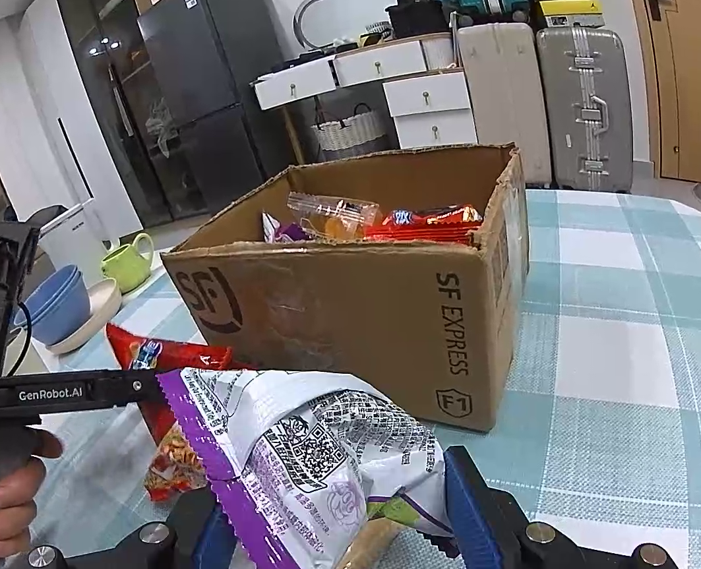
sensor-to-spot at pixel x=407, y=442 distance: 0.10 m.
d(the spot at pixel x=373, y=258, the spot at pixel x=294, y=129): 2.56 m.
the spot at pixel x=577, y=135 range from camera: 1.67 m.
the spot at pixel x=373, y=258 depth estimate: 0.18 m.
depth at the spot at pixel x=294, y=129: 2.50 m.
